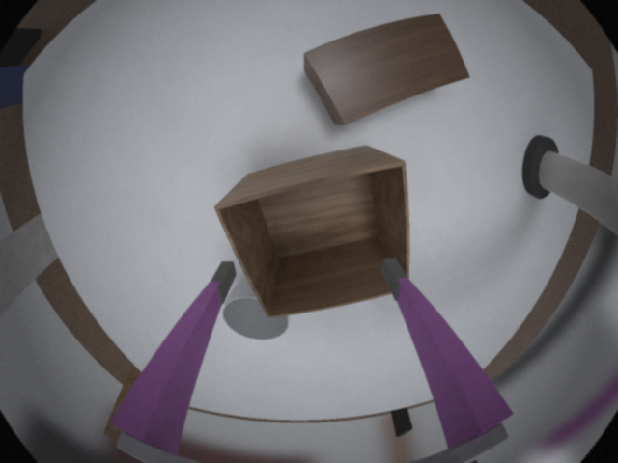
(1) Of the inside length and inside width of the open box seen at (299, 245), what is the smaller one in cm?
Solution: 9
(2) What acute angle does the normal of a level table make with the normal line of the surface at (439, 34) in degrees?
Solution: 0
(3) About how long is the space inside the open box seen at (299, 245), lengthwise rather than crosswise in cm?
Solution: 11
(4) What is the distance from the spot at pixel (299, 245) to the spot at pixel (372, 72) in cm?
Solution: 17
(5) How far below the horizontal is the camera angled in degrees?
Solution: 62
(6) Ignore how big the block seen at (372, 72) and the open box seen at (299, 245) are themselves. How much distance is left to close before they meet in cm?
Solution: 2
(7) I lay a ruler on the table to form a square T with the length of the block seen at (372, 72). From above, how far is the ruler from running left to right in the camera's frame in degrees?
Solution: 64
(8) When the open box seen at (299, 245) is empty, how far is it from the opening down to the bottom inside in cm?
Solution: 8
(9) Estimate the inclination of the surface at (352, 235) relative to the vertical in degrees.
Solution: 89
